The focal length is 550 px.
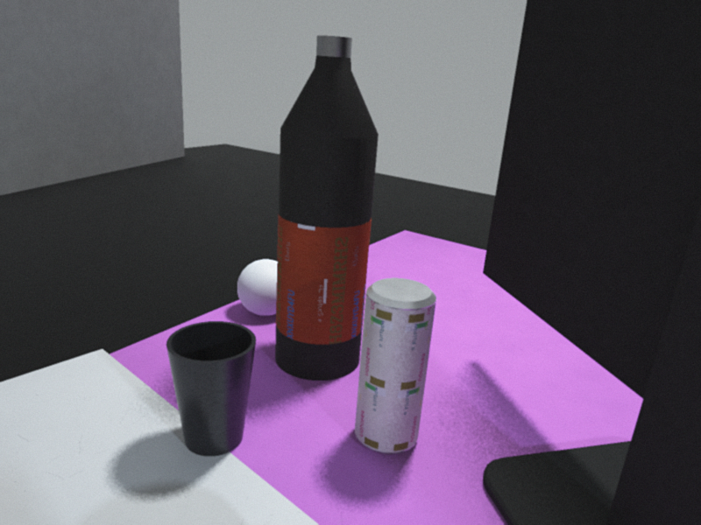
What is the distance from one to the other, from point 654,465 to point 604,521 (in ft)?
0.259

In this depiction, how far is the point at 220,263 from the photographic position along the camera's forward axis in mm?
2737

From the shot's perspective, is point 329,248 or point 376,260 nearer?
point 329,248

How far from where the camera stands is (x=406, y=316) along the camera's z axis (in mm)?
391

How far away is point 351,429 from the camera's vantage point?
1.522ft

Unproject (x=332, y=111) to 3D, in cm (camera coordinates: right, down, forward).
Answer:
(-1.5, -12.5, 45.3)

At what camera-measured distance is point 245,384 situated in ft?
1.351

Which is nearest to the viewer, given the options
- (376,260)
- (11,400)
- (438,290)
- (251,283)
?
(11,400)

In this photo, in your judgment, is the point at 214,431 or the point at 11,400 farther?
the point at 11,400

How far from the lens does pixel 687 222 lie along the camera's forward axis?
324 mm

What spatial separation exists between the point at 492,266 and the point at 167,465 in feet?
1.126

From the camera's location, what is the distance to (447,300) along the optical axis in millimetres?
735

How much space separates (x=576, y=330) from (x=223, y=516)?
291 mm

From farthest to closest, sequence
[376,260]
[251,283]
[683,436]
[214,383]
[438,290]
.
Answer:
[376,260] → [438,290] → [251,283] → [214,383] → [683,436]

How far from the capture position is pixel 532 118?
18.64 inches

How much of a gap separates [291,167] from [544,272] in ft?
0.765

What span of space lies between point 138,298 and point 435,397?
202.4 centimetres

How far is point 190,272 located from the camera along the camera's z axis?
8.539ft

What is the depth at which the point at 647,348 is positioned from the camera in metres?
0.356

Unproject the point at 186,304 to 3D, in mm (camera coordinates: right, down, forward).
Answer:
(-681, 176, 2269)

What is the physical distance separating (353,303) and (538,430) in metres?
0.199

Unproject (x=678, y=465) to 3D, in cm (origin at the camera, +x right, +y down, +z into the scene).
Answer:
(18.2, 11.2, 30.3)

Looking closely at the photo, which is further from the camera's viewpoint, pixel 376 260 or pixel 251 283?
pixel 376 260
